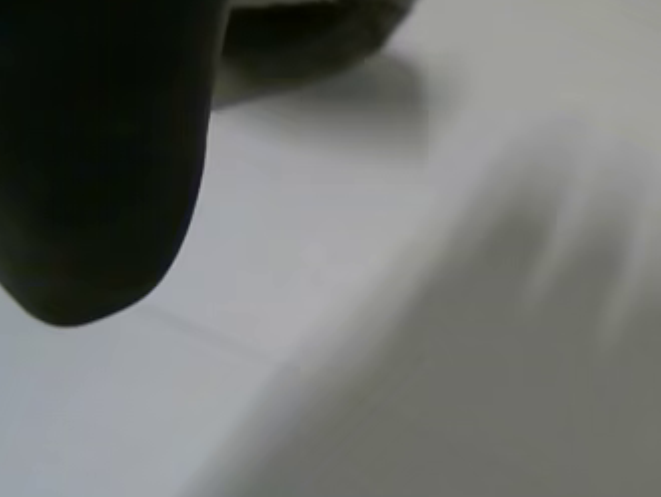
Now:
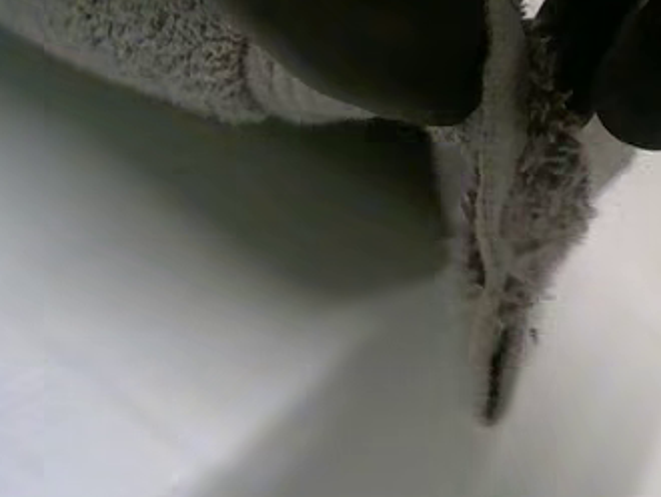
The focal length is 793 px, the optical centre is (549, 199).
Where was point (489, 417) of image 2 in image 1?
moved
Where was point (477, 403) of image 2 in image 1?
moved
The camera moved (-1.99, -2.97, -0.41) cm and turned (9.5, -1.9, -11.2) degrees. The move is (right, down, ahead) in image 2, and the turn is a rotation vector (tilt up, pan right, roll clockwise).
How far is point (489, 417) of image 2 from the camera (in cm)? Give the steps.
Match in image 1: it moved, so can't triangulate
Depth by eye ~ 24.2 cm
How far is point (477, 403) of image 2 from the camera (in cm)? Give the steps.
Match in image 1: it moved, so can't triangulate
Depth by eye ~ 24.4 cm
